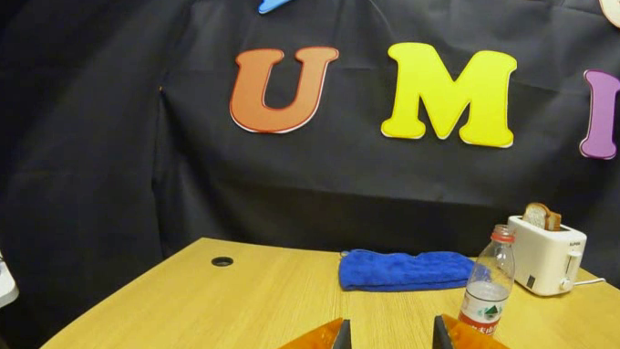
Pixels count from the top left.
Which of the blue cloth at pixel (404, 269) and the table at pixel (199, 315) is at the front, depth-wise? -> the table
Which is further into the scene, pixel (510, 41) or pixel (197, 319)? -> pixel (510, 41)
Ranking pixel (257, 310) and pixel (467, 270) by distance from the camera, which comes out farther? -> pixel (467, 270)
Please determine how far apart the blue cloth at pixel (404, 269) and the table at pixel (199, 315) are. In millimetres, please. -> 418 millimetres
